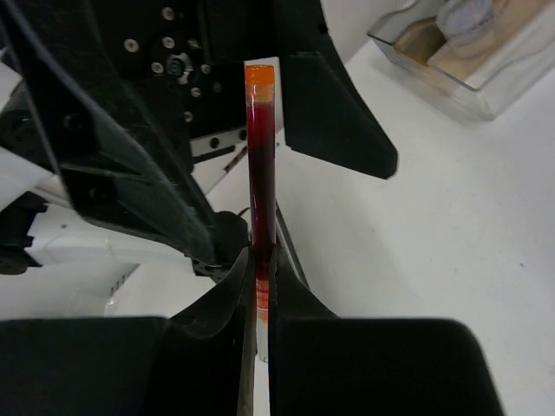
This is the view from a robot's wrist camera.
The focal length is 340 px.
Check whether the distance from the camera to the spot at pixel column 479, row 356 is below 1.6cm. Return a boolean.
False

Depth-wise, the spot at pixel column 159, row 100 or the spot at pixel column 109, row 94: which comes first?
spot at pixel column 109, row 94

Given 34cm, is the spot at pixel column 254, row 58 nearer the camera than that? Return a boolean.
True

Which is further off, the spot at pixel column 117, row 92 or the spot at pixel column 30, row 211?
spot at pixel column 30, row 211

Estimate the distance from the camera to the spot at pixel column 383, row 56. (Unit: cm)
55.8

